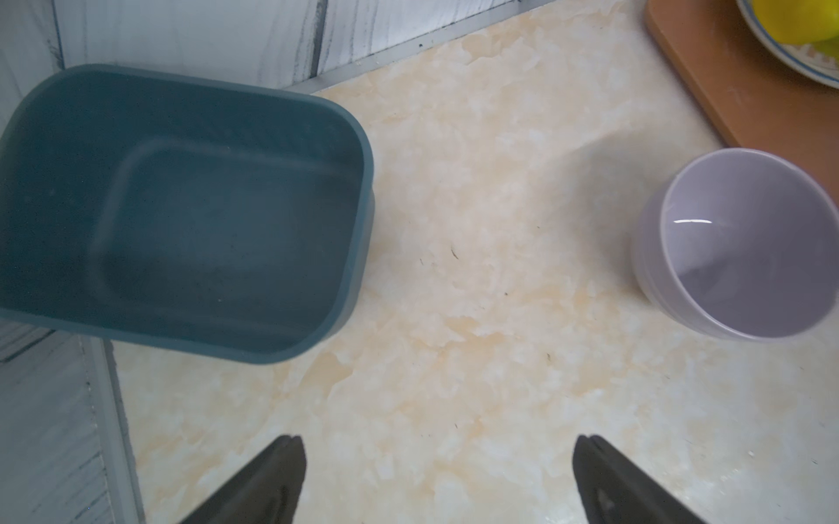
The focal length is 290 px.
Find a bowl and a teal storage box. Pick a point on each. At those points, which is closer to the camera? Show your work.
Bowl: pixel (735, 239), depth ≈ 20.8 cm
Teal storage box: pixel (188, 193), depth ≈ 25.2 cm
Depths: 20.8 < 25.2
Answer: bowl
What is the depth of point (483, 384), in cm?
22.2
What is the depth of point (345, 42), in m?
0.25
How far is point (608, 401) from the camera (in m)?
0.22
